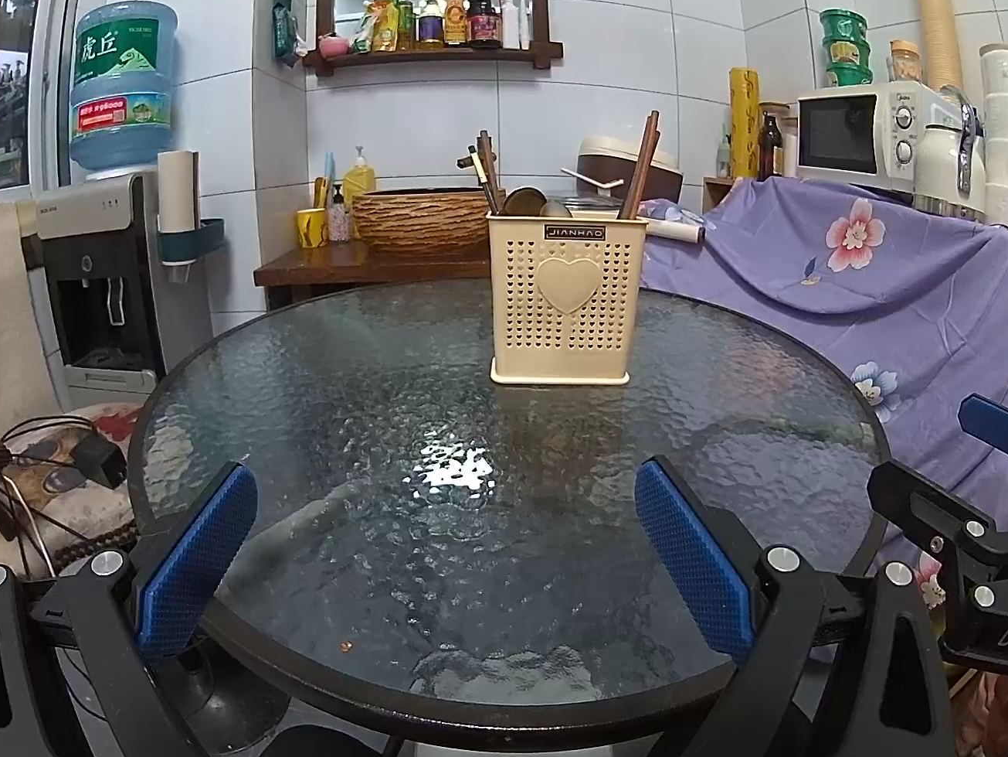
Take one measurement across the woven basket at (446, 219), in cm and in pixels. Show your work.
Actual span ≈ 14.0 cm
Opposite edges: (419, 189), (421, 252)
Span in the image = √((421 − 419)² + (252 − 189)²) = 63 px
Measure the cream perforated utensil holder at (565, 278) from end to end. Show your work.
Actual span ≈ 13.0 cm
Opposite edges: (493, 300), (636, 300)
Span in the image = 636 − 493 = 143 px
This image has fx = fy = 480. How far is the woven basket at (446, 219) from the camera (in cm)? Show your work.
Distance from the camera = focal length × actual span / span in the image = 480 × 14.0 / 63 = 106.7 cm
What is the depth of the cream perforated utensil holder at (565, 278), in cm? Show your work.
Distance from the camera = focal length × actual span / span in the image = 480 × 13.0 / 143 = 43.6 cm
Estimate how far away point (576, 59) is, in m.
1.268
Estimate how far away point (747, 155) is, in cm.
115.2
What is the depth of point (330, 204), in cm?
133.4
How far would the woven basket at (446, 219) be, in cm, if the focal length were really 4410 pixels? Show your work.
Distance from the camera = focal length × actual span / span in the image = 4410 × 14.0 / 63 = 980.0 cm
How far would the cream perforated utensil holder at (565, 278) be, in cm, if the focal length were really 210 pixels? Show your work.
Distance from the camera = focal length × actual span / span in the image = 210 × 13.0 / 143 = 19.1 cm
